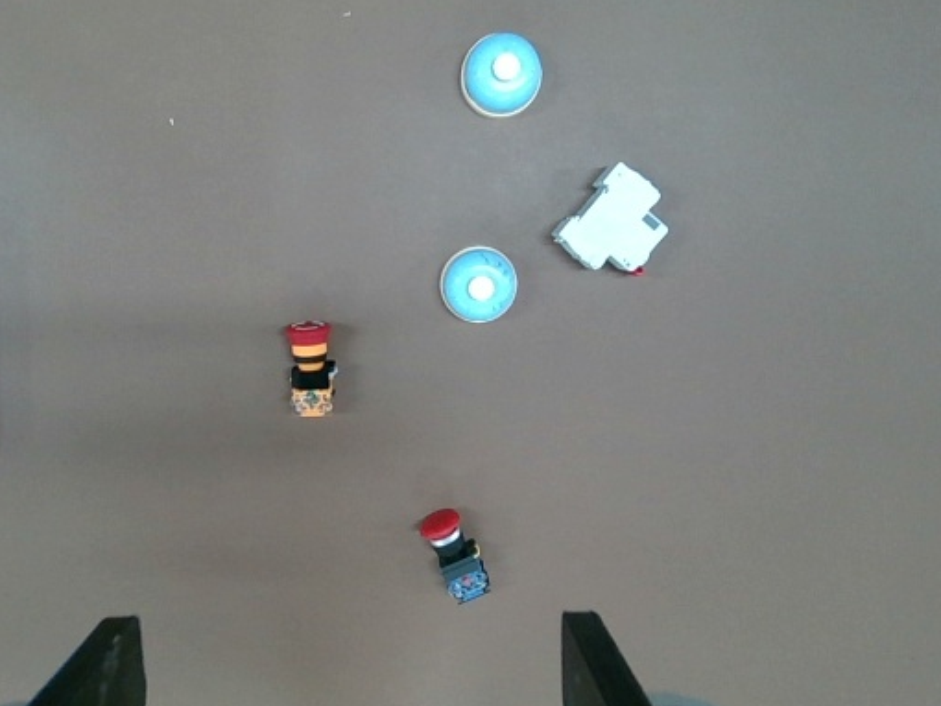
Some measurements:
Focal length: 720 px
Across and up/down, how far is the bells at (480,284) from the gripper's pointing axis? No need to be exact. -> 3 inches to the right; 3 inches up.
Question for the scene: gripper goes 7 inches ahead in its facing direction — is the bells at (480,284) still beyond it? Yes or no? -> yes
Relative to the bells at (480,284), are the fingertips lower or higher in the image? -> Lower.
